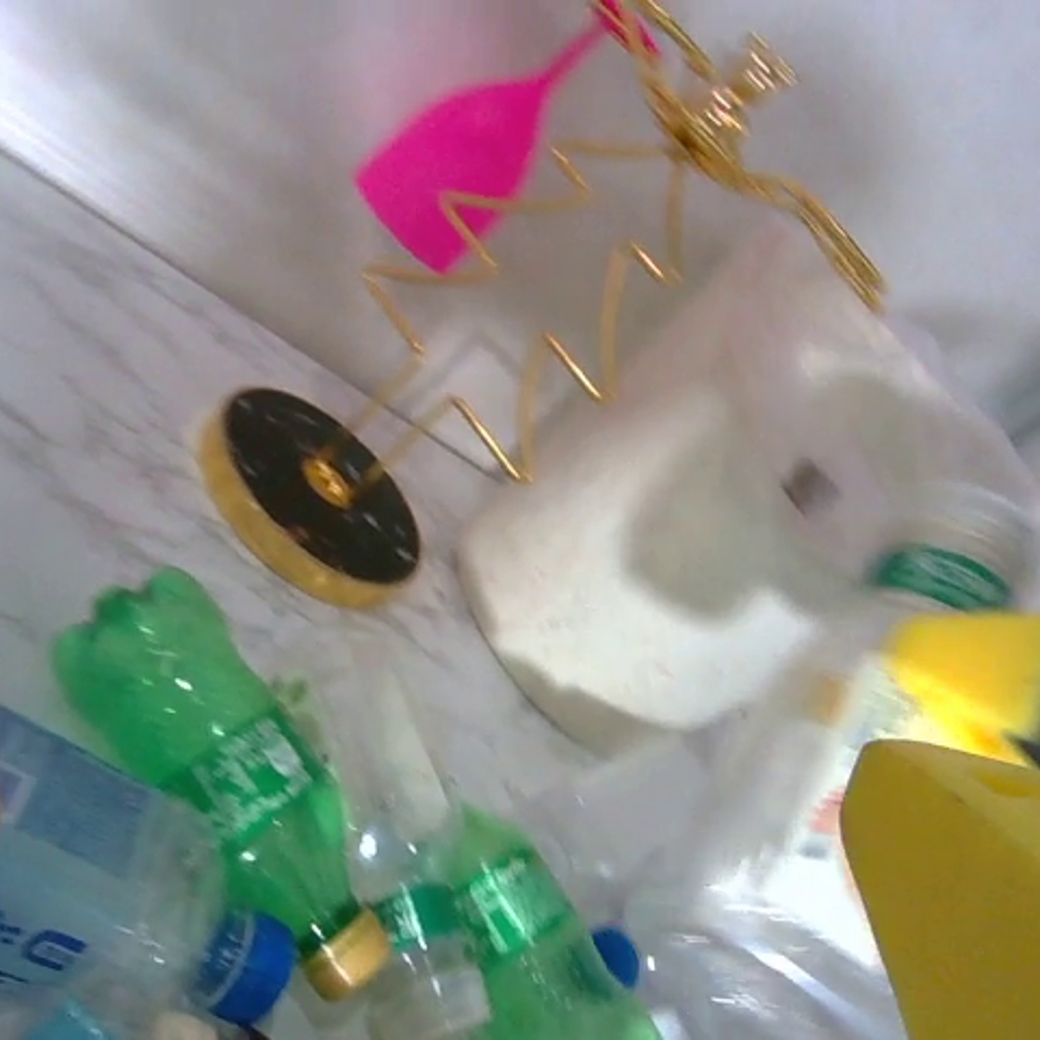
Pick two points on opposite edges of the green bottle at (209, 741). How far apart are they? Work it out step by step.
Actual size ≈ 16.0 cm
Edges: (100, 595), (379, 967)
Size in pixels = √((379 − 100)² + (967 − 595)²) = 465 px
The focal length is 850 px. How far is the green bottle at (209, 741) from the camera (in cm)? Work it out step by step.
Distance = focal length × actual size ÷ size in pixels = 850 × 16.0 ÷ 465 = 29.2 cm
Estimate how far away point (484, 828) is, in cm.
35.9
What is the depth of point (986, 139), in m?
0.617
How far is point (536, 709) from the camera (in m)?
0.560
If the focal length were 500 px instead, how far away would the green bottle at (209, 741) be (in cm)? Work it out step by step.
Distance = focal length × actual size ÷ size in pixels = 500 × 16.0 ÷ 465 = 17.2 cm
